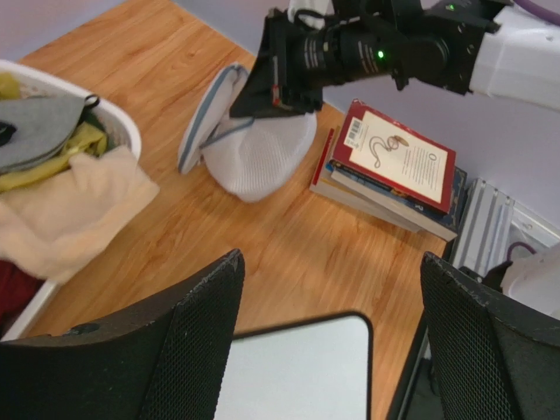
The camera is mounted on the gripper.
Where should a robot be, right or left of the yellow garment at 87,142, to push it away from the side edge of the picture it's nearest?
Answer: Left
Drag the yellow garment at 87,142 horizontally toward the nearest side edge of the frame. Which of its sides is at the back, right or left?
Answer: Right
